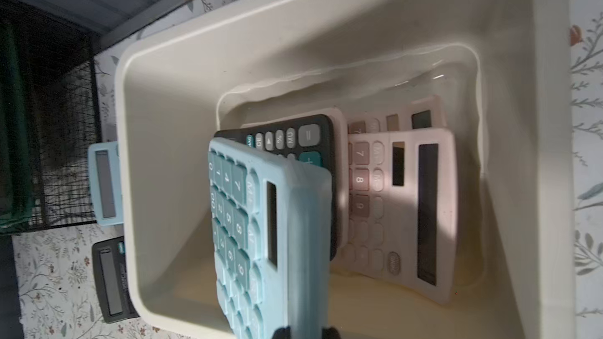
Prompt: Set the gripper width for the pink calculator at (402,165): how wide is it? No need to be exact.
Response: about 8 cm

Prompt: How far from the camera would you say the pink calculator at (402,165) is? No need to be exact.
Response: about 22 cm

